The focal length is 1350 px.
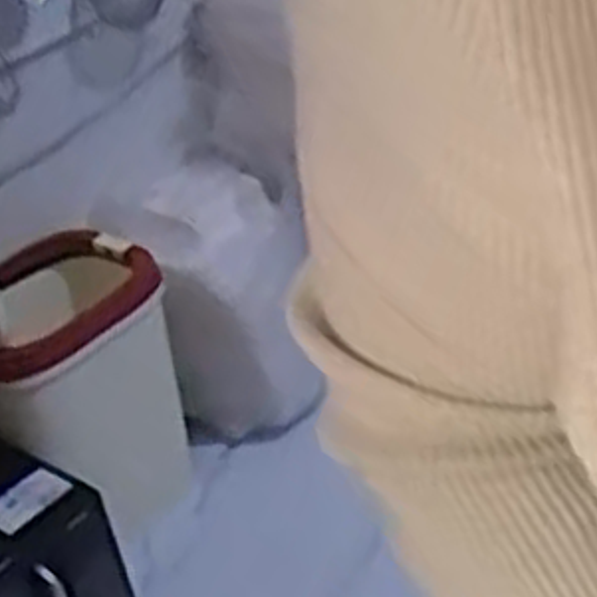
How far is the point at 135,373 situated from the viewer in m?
1.684

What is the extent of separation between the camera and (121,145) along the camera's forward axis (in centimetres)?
178.2

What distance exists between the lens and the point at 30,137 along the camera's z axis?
5.533 feet

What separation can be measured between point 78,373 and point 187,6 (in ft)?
1.729

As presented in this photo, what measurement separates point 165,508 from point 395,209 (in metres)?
1.466

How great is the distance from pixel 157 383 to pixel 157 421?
0.050 m

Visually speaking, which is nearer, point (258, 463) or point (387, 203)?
point (387, 203)

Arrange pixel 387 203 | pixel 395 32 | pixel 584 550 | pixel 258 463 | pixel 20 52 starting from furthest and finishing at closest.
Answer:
pixel 258 463 → pixel 20 52 → pixel 584 550 → pixel 387 203 → pixel 395 32

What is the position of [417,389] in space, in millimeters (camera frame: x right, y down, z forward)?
(36, 27, 403)

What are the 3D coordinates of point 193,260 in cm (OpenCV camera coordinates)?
(-13.6, -5.0, 177.3)

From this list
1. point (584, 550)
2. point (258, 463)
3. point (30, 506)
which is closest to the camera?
point (584, 550)

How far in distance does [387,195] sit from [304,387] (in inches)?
62.53

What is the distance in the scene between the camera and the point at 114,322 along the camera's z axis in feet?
5.411

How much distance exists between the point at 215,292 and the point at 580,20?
5.119 ft

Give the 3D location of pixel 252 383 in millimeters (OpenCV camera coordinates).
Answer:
(-61, 116, 1870)

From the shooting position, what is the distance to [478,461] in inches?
15.99

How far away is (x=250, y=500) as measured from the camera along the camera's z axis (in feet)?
5.933

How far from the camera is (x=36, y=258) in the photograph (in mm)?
1636

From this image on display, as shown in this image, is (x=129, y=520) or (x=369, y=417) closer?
(x=369, y=417)

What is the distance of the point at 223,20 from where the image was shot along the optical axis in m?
1.838

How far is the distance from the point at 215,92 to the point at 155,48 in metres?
0.114

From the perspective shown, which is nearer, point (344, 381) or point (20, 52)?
point (344, 381)

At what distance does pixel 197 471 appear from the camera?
183.2cm
